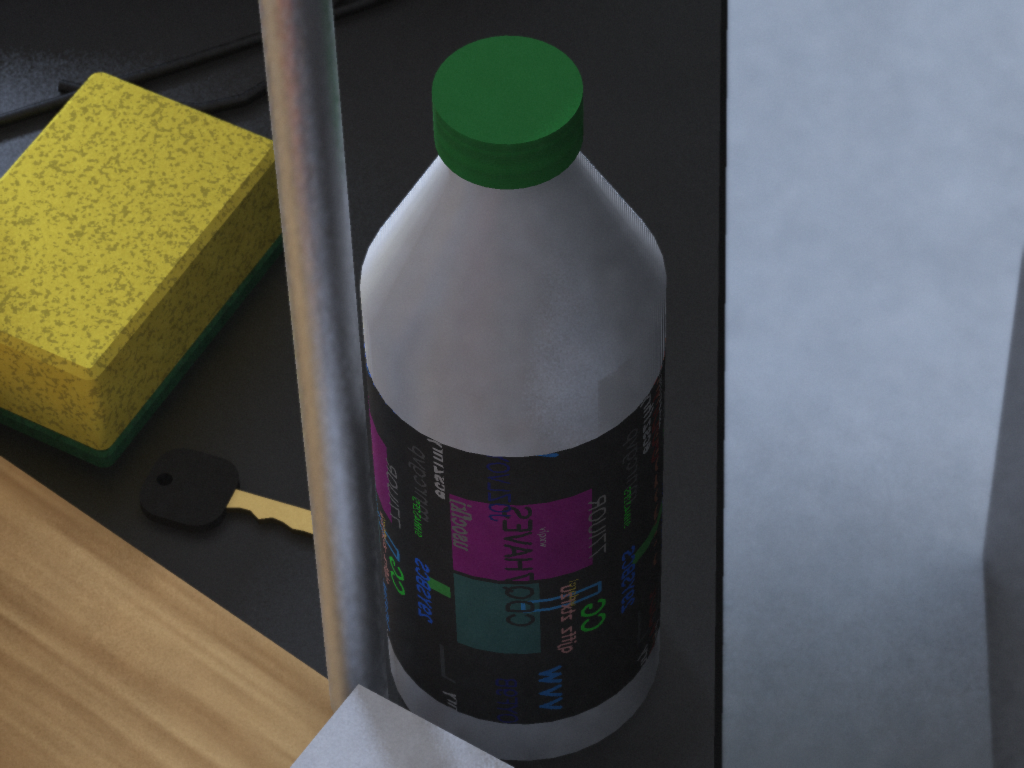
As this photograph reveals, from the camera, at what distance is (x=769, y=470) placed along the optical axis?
1.91 metres

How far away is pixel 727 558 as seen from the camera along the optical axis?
1.88 metres

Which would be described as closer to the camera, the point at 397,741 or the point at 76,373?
the point at 397,741

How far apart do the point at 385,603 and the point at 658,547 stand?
67mm

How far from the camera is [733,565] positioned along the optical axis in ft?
6.14

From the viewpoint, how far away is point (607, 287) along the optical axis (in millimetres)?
743

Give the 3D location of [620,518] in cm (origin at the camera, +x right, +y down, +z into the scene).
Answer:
(2.4, 2.9, 78.9)

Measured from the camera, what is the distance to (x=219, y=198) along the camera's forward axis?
35.84 inches

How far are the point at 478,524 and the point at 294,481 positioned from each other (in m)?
0.13

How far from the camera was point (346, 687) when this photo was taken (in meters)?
0.82

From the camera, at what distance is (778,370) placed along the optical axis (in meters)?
1.96

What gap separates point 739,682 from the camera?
182.6cm

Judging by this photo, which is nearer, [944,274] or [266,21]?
[266,21]

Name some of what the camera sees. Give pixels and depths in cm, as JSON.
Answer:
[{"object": "sponge", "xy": [124, 260], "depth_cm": 89.8}]

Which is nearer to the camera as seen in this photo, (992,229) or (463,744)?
(463,744)

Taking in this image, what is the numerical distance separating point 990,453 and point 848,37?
12.43 inches

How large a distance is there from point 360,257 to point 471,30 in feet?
0.29

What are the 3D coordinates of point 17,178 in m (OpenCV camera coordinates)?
(-0.125, -0.052, 0.916)
